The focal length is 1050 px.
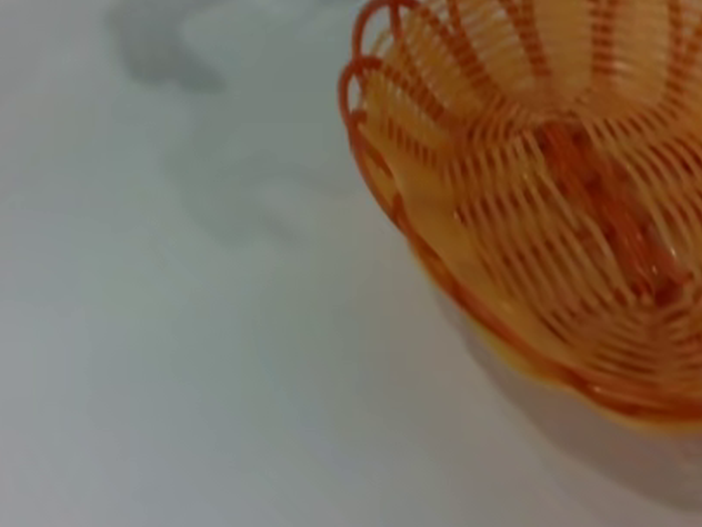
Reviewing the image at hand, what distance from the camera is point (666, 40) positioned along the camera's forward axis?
0.351 meters

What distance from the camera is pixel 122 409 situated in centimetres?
30.5

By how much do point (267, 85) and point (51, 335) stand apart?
130mm

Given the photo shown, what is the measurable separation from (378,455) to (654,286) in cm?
9.4

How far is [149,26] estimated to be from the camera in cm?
43.2

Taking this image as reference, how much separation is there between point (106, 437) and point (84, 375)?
0.082ft

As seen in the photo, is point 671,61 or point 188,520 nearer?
point 188,520

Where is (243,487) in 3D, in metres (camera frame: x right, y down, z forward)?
(-0.029, 0.061, 0.283)

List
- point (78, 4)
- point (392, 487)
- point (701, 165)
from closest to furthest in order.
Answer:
point (392, 487), point (701, 165), point (78, 4)

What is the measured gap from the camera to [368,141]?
332mm

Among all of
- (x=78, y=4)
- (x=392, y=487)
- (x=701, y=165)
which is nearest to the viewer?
(x=392, y=487)

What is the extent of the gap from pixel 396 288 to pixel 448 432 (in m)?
0.055

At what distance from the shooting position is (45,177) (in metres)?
0.378

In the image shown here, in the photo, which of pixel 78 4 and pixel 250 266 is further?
pixel 78 4

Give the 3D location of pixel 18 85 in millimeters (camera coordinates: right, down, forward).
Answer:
(-129, -69, 415)

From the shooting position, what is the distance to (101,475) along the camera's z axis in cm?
29.1

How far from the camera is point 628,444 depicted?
27.9 cm

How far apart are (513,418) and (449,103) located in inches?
4.55

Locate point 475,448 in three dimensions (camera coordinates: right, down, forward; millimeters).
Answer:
(34, 50, 283)

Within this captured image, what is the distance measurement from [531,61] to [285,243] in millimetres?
104

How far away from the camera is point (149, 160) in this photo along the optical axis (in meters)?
0.377

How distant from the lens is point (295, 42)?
0.414 meters

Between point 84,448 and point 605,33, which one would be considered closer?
point 84,448
